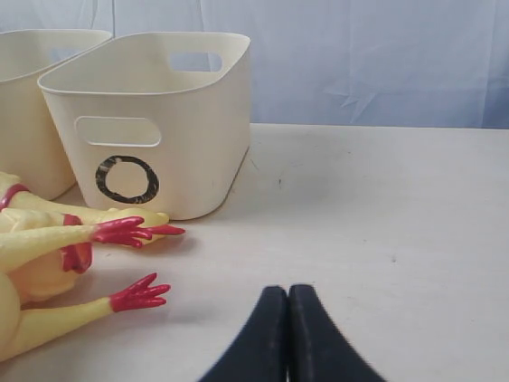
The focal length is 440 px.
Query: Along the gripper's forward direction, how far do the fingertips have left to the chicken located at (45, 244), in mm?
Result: 190 millimeters
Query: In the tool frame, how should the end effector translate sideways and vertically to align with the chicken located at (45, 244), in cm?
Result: 17.0 centimeters to the left, 7.2 centimeters down
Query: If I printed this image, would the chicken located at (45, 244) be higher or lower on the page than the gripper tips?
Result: higher
